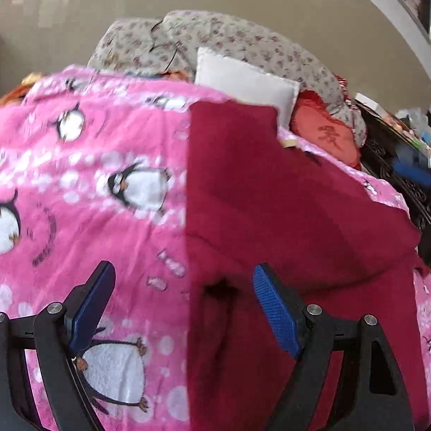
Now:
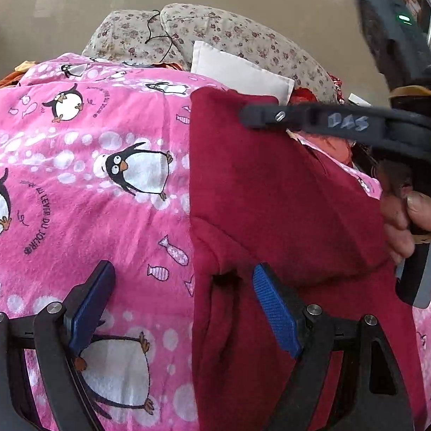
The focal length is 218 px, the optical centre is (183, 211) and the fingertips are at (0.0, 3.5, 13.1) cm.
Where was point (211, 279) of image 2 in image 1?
[204, 290]
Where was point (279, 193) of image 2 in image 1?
[277, 204]
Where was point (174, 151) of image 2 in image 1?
[172, 168]
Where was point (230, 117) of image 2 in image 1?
[227, 131]
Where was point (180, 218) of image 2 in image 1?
[177, 232]
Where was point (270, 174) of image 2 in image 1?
[264, 187]
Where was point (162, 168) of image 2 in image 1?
[161, 185]
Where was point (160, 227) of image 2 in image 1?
[158, 241]
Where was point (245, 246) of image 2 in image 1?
[238, 259]
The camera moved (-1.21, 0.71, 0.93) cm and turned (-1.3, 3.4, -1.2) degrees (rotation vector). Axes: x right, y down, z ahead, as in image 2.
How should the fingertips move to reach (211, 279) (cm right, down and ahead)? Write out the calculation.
In image 1: (204, 290)
Lens distortion: small
With the camera's turn undone = (204, 290) rotated by (1.3, -3.4, 1.2) degrees = (189, 284)
Disparity in x = 189 − 211 = -22 px
Pixels from centre = 189 − 183 = 6 px
Depth = (focal length × move right − pixels from centre × move ahead) / disparity = (218 × (-1.21) − 6 × 0.93) / (-22) = (-263.78 − 5.58) / (-22) = -269.36 / (-22) = 12.2 cm
Right of the camera ≈ 1.6 cm
Down from the camera ≈ 4.0 cm
From the fingertips = (right, down, depth) − fingertips = (1.6, 4.0, 12.2) − (0.0, 3.5, 13.1) = (1.6, 0.5, -0.9) cm
Would closing now pinch that exact spot? yes
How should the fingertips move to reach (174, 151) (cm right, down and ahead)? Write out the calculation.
In image 1: (172, 168)
Lens distortion: small
With the camera's turn undone = (172, 168) rotated by (1.3, -3.4, 1.2) degrees = (160, 162)
Disparity in x = 160 − 174 = -14 px
Pixels from centre = 160 − 183 = -23 px
Depth = (focal length × move right − pixels from centre × move ahead) / disparity = (218 × (-1.21) − (-23) × 0.93) / (-14) = (-263.78 − (-21.39)) / (-14) = -242.39 / (-14) = 17.3 cm
Right of the camera = (x − centre x) × depth / focal length = (174 − 183) × 17.3 / 218 = -0.7 cm
Down from the camera = (y − centre y) × depth / focal length = (151 − 211) × 17.3 / 218 = -4.8 cm
From the fingertips = (right, down, depth) − fingertips = (-0.7, -4.8, 17.3) − (0.0, 3.5, 13.1) = (-0.7, -8.3, 4.2) cm
Would closing now pinch that exact spot? no
